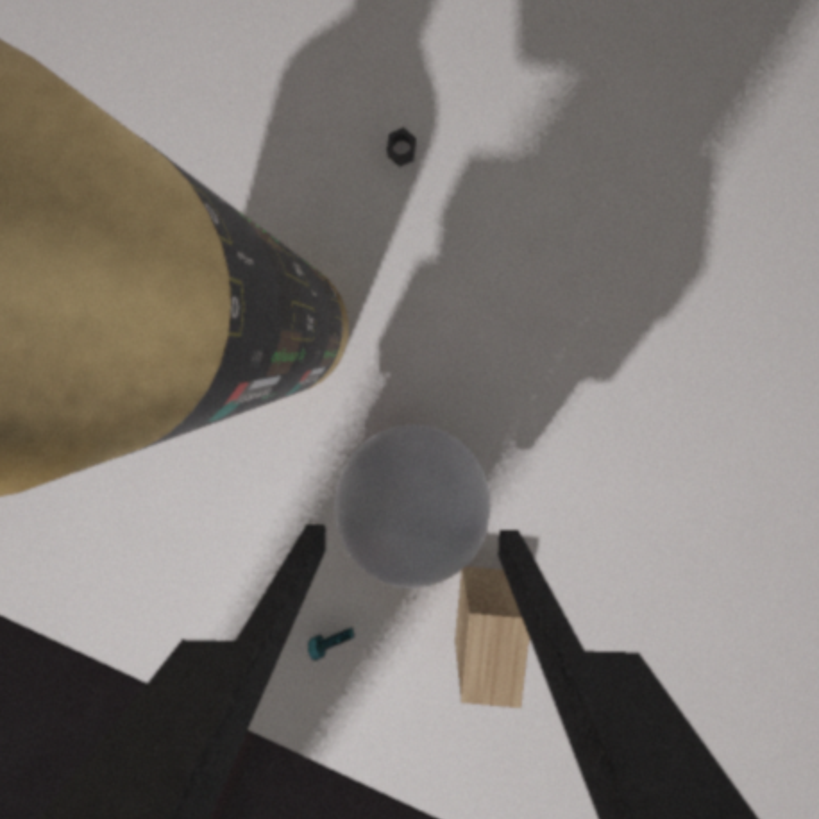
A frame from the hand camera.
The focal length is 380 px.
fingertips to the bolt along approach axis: 1.7 in.
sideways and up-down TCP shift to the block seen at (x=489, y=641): 1.3 in to the right, 2.1 in down.
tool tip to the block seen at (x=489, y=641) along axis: 0.5 in.
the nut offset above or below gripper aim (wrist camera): 6.7 in up.
